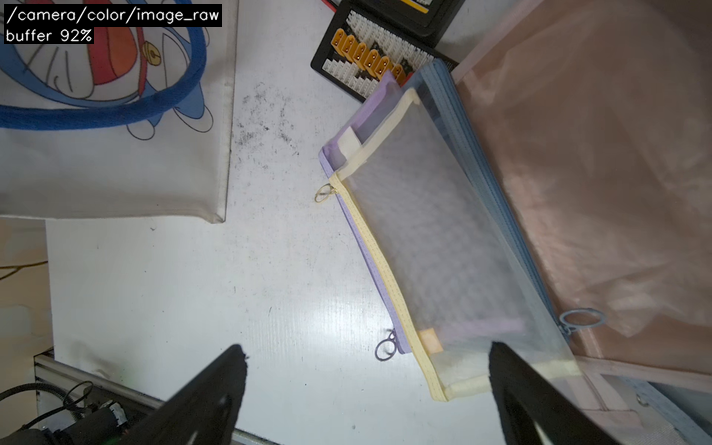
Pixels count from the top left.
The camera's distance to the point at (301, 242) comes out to 29 cm.
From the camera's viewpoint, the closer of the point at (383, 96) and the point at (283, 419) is the point at (383, 96).
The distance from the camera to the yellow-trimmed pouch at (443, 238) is 21 cm.
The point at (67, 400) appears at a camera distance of 47 cm.
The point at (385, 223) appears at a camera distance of 23 cm.
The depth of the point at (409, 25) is 22 cm.
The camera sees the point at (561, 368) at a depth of 18 cm.
